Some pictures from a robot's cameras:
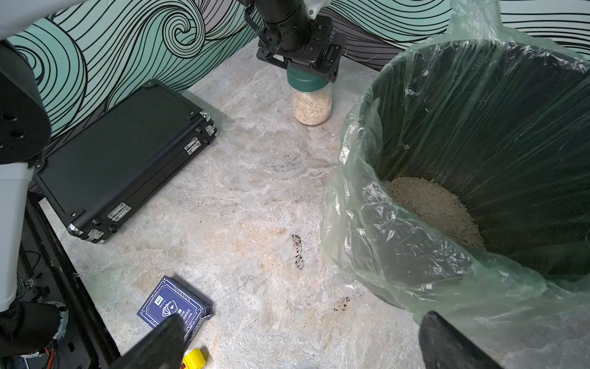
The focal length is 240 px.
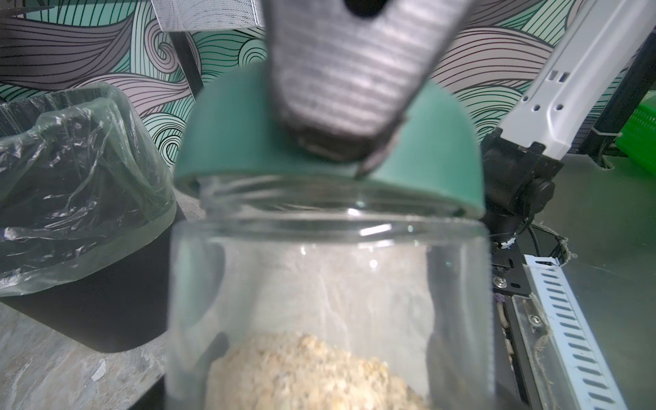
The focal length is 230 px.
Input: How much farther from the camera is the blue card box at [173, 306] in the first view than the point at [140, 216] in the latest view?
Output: 0.11 m
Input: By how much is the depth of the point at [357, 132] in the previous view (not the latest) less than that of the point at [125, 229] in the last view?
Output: 0.05 m
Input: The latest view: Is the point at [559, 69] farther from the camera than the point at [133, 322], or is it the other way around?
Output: The point at [133, 322]
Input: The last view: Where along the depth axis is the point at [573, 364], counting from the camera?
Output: 0.24 m
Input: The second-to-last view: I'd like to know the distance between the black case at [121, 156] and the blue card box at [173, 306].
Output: 0.28 m
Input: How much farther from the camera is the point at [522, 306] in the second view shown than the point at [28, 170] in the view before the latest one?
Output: 0.06 m
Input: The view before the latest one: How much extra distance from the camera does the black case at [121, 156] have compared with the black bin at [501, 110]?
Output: 0.21 m
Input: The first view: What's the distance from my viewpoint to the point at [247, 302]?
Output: 0.36 m
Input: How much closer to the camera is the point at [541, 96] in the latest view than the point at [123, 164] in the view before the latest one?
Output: 0.19 m
